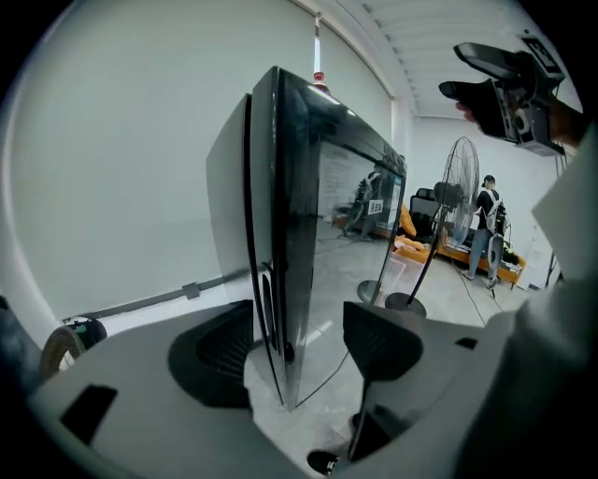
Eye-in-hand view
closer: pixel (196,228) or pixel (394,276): Pixel (196,228).
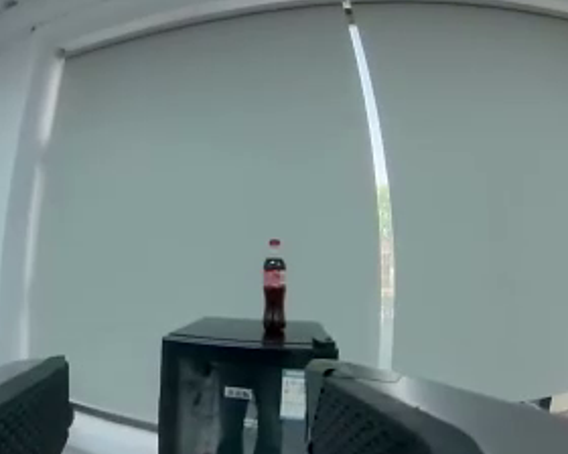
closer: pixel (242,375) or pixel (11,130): Pixel (242,375).
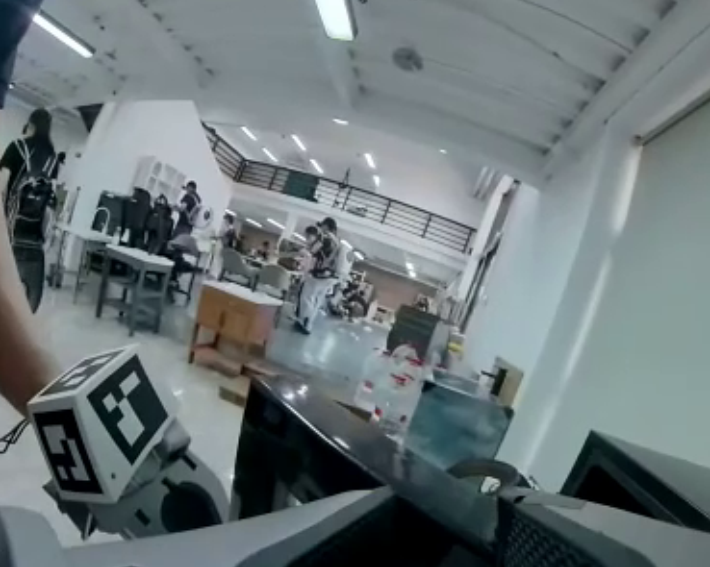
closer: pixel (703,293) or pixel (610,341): Pixel (703,293).
